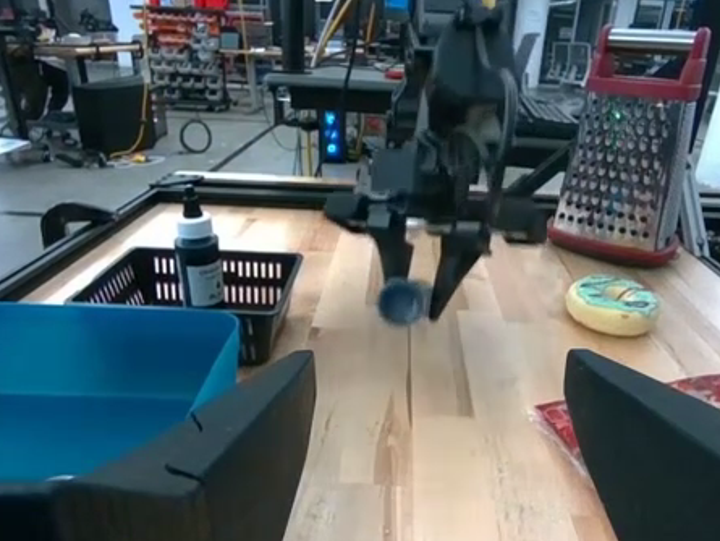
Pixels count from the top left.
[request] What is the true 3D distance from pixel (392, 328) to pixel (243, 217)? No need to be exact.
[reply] 0.34 m
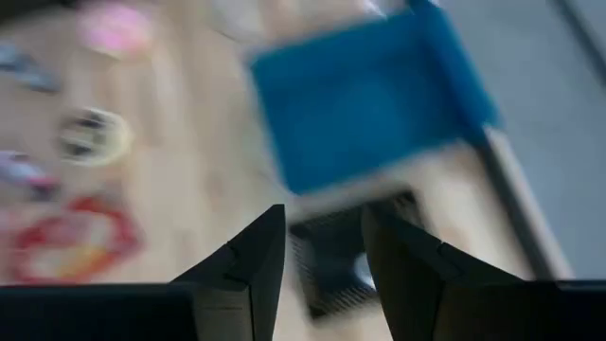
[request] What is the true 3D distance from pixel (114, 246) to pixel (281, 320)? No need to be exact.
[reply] 0.23 m
